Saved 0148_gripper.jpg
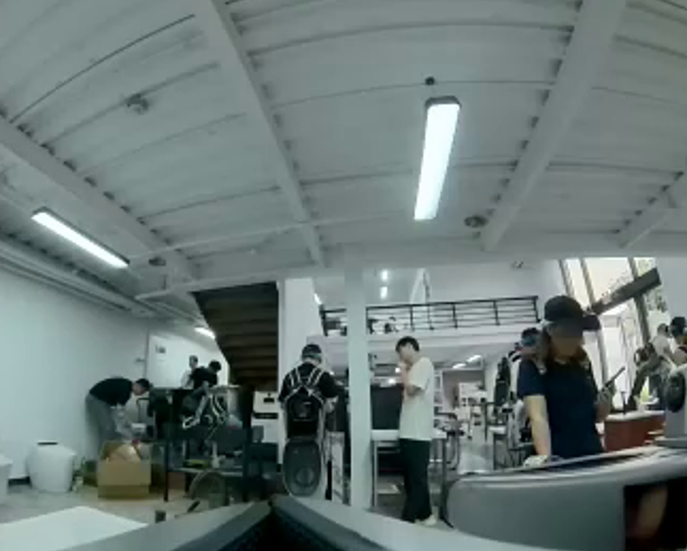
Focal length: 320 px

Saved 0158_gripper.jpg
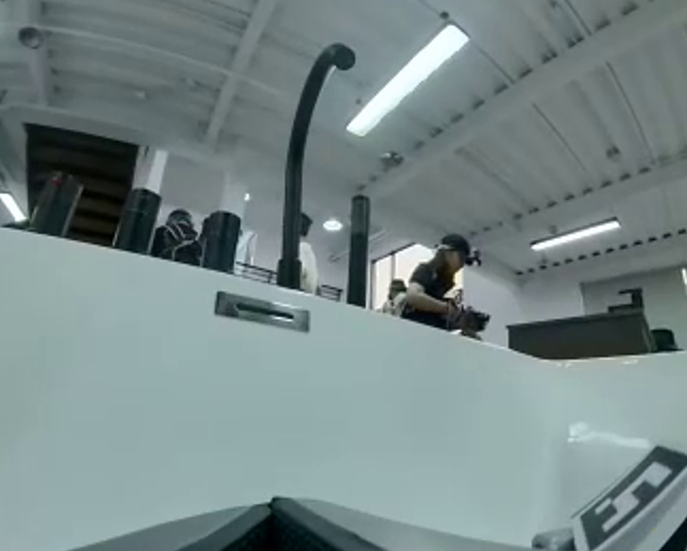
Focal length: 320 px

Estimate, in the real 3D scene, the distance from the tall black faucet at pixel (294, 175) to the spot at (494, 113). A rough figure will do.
I get 9 feet.
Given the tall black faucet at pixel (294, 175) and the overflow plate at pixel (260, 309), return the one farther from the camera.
That's the tall black faucet.
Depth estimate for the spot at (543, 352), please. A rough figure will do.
Approximately 3 feet.
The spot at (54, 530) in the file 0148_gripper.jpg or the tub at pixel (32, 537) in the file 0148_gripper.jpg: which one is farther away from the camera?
The spot at (54, 530) in the file 0148_gripper.jpg.
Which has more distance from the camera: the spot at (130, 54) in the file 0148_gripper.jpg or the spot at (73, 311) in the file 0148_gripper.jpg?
I'd go with the spot at (73, 311) in the file 0148_gripper.jpg.
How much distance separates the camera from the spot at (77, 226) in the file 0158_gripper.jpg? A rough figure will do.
It's roughly 10 feet from the lens.
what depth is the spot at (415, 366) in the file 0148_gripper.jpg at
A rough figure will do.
Roughly 9 feet.
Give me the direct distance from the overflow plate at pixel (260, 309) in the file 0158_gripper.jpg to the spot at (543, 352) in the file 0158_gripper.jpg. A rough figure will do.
Best guess: 4 feet.
